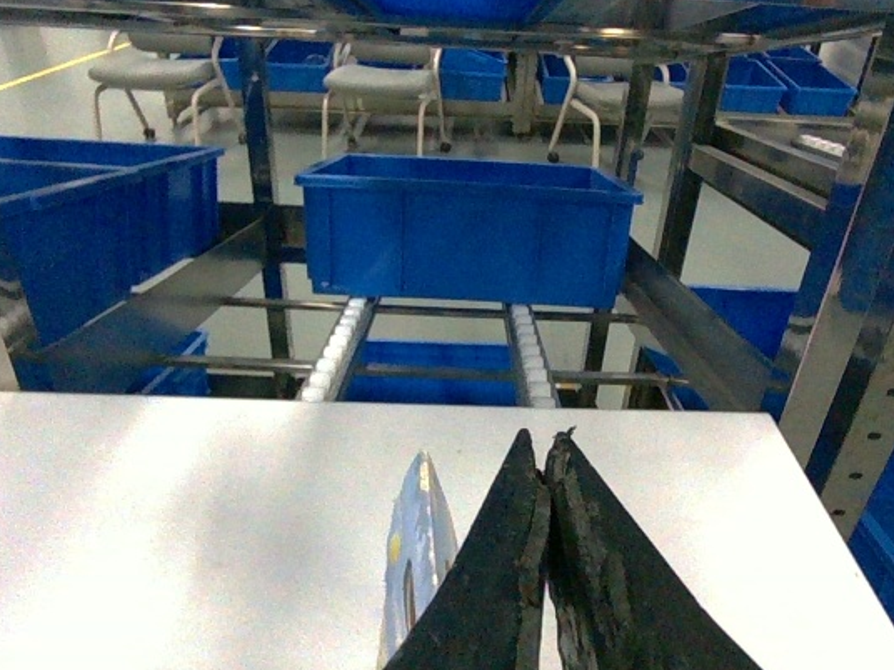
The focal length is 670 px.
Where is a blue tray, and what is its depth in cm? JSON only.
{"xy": [414, 227], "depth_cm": 91.1}
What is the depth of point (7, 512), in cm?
42.0
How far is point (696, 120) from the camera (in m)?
1.078
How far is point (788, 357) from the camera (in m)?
0.540
